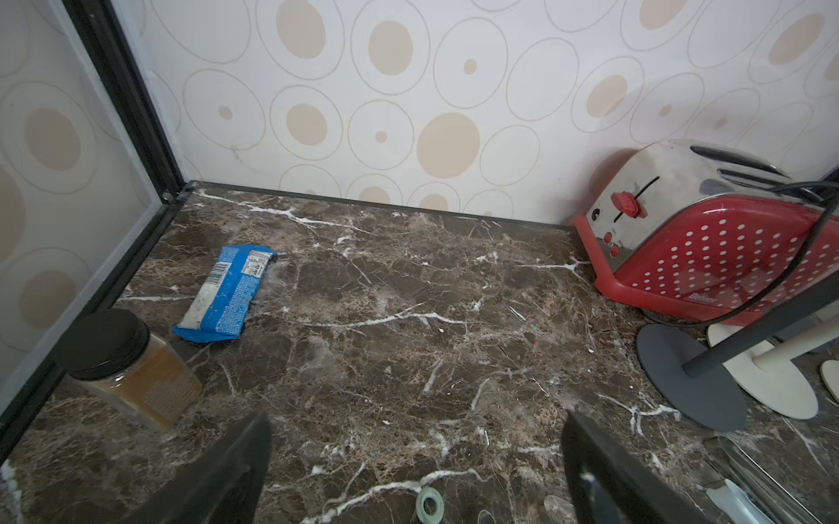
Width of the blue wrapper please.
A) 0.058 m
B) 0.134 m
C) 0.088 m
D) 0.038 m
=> A)
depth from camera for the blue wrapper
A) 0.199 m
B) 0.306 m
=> B)
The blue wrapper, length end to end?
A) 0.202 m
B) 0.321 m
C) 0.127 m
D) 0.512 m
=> C)
